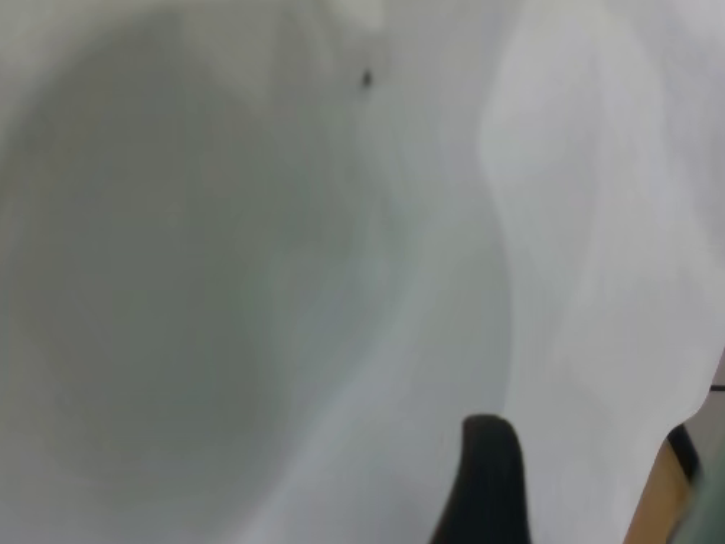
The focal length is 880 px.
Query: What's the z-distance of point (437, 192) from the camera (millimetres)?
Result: It's about 302 mm away.
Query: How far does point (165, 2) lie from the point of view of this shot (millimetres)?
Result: That's 224 mm.
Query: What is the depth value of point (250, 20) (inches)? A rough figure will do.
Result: I'd say 10 in.
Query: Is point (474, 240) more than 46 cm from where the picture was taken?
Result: No.
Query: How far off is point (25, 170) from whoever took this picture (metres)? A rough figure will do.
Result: It's 0.19 m away.
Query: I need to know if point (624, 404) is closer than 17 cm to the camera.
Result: No.
